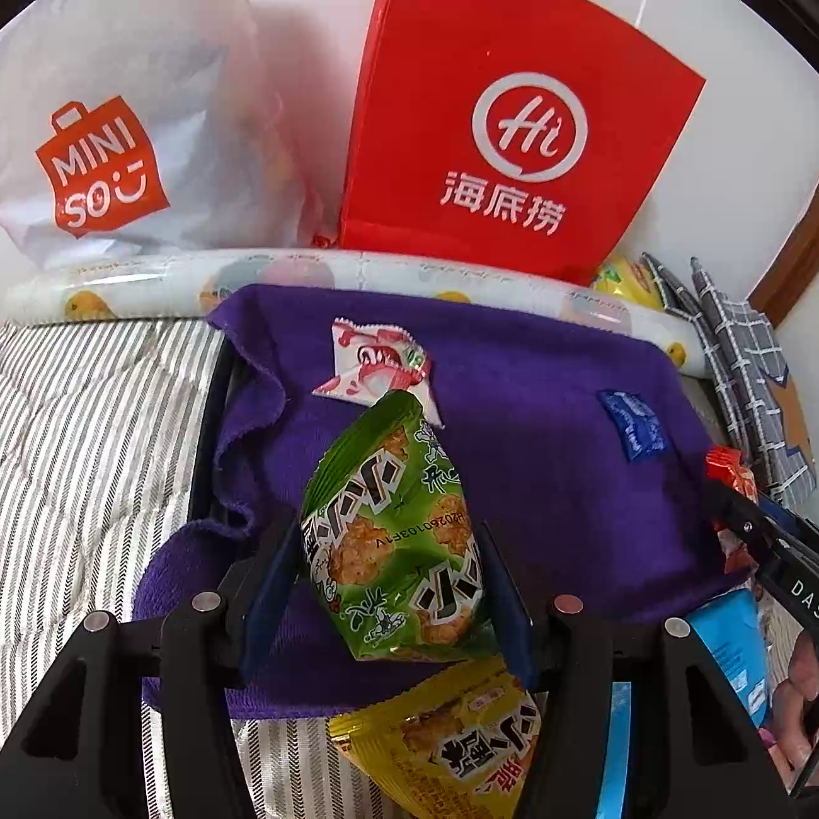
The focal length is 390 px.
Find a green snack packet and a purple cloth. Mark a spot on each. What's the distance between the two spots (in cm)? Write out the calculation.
Green snack packet: pixel (395, 535), depth ≈ 9.4 cm
Purple cloth: pixel (537, 441), depth ≈ 22.3 cm
Gap in the image plane ≈ 9.1 cm
Depth gap = 22.3 − 9.4 = 12.9 cm
Straight-line distance = √(gap in the image plane² + depth gap²) = √(9.1² + 12.9²) = 15.8 cm
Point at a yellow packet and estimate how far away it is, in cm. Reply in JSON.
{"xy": [442, 743], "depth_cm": 8.8}
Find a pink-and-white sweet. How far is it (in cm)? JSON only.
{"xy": [377, 365], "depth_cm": 19.9}
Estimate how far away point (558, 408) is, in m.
0.242
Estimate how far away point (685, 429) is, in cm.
23.8
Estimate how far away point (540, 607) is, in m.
0.074
